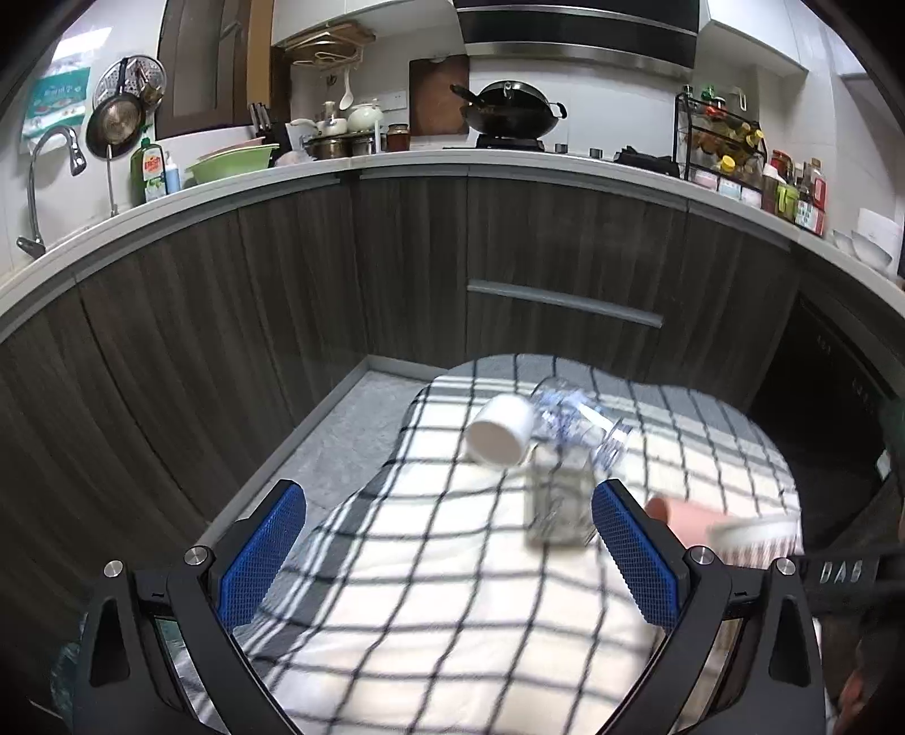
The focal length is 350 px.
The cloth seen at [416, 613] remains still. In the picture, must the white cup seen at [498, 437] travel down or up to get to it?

down

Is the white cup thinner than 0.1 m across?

yep

